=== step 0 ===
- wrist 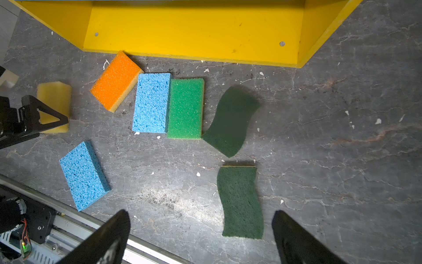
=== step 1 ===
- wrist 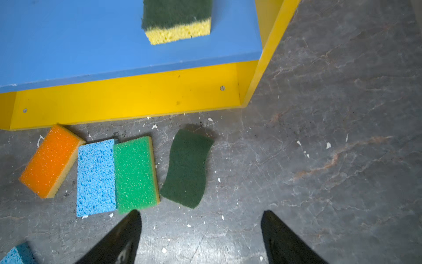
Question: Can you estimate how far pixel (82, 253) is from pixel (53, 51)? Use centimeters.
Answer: About 30.7 cm.

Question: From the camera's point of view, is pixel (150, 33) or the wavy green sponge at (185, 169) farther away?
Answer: The wavy green sponge at (185, 169).

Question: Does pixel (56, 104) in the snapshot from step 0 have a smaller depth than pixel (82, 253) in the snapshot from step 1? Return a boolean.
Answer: False

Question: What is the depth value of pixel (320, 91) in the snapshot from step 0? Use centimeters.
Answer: About 27.1 cm.

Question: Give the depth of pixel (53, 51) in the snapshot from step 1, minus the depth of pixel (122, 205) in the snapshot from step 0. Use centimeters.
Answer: -14.5 cm.

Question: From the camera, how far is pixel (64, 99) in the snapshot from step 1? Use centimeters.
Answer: About 31.7 cm.

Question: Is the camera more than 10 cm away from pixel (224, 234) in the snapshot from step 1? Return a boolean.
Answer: True

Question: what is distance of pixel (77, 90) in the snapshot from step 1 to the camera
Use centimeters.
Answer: About 31.8 cm.

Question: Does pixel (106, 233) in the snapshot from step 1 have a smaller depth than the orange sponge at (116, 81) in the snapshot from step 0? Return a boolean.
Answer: True

